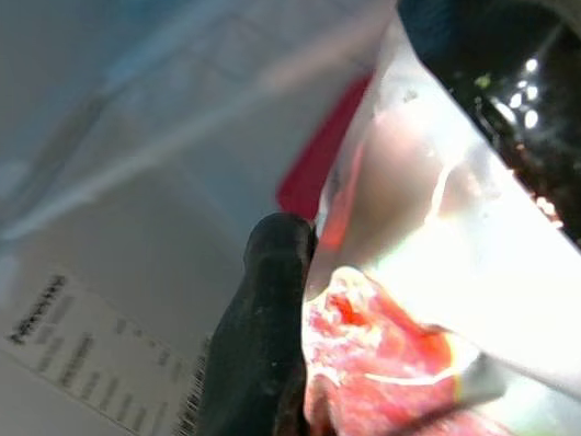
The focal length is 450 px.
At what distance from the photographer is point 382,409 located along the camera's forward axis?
56mm

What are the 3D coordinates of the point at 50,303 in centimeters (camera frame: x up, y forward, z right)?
(-3.5, 17.9, -9.9)

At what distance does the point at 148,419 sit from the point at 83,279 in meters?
0.07

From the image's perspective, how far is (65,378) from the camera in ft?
0.58

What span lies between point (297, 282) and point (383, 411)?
20mm

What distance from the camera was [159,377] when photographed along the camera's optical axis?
0.705ft

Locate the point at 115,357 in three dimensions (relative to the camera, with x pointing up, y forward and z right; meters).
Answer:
(-0.063, 0.198, -0.079)

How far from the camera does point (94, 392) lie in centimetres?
18.6

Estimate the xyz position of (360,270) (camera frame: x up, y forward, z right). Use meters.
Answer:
(-0.007, 0.062, 0.010)

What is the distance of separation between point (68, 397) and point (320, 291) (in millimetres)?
160

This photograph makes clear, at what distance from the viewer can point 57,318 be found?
180 mm

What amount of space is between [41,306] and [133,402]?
61mm

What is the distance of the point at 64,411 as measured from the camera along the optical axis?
0.569 feet

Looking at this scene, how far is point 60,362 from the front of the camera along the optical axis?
0.581ft

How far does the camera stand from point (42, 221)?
18.2 cm

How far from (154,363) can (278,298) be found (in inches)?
6.95

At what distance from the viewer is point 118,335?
202 millimetres
